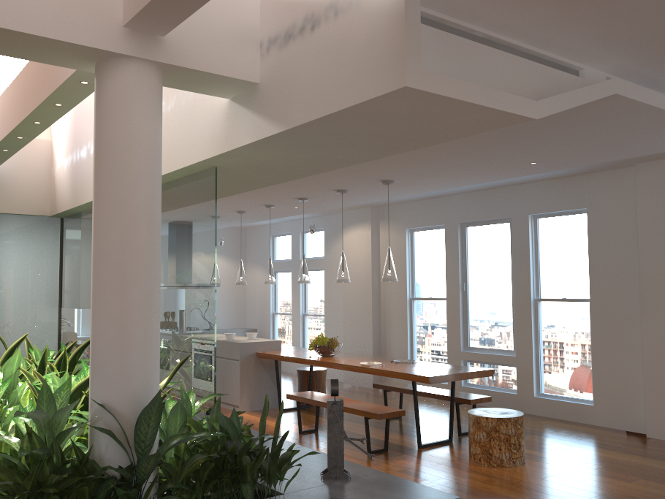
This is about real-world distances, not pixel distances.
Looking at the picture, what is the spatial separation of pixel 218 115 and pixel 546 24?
1890 mm

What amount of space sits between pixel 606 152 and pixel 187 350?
3552mm

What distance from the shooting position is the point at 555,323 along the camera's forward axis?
7.49 metres

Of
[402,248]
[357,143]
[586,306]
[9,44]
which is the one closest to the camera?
[9,44]

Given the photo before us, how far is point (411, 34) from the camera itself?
2645 mm

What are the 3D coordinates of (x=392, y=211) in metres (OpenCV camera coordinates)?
(0.88, -0.56, 9.59)

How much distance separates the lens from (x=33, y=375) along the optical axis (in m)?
4.64

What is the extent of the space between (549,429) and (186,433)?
4756 millimetres

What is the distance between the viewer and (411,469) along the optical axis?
5.28 metres

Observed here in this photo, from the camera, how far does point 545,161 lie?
18.0 feet

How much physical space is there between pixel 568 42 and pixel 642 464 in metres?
3.79

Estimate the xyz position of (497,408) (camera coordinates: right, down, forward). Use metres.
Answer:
(1.45, 1.41, 5.77)

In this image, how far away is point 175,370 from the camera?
4.20 metres

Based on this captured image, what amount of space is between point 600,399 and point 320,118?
209 inches

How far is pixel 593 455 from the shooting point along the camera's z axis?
225 inches

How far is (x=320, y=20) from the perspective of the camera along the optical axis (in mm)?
3085

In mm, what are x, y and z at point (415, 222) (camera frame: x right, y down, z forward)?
(1173, -384, 9207)

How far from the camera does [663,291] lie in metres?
6.35

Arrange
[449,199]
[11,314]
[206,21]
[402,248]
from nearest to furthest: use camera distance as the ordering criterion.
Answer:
1. [206,21]
2. [11,314]
3. [449,199]
4. [402,248]

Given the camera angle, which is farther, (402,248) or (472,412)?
(402,248)

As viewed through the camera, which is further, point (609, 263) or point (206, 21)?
point (609, 263)

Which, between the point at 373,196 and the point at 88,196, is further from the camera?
the point at 373,196

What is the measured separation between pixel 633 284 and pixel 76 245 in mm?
5714
